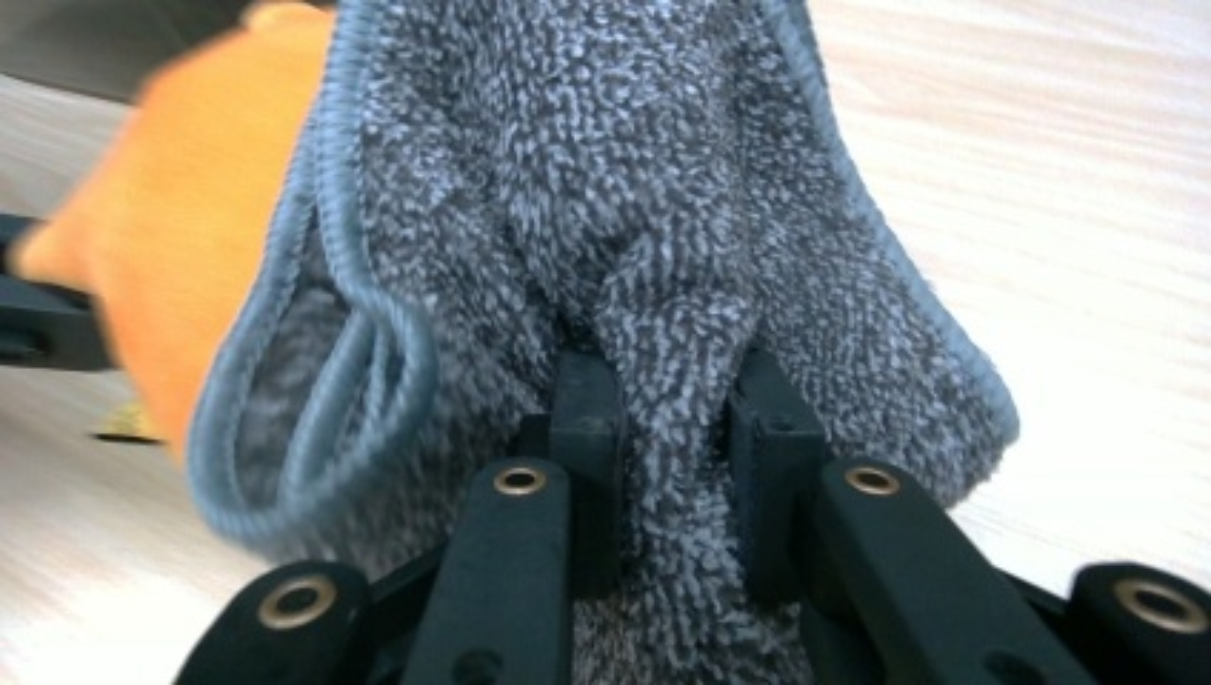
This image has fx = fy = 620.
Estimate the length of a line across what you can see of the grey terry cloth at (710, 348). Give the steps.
Physical span ~ 12.7 cm
Edge pixels: (284, 199), (1001, 451)
Span in the image = sqrt((1001 - 284)**2 + (451 - 199)**2) = 760 px
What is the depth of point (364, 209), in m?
0.088
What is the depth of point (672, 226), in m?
0.090
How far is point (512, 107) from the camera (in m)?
0.093
